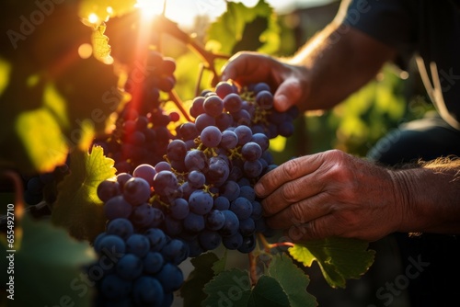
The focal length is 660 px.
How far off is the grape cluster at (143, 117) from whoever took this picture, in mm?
678 mm
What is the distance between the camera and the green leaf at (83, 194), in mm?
559 mm
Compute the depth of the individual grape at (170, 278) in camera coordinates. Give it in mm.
526 mm
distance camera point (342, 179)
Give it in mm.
646 mm
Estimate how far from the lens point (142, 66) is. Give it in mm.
707 mm
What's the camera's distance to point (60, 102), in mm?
536 mm
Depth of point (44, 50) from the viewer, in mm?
525 mm
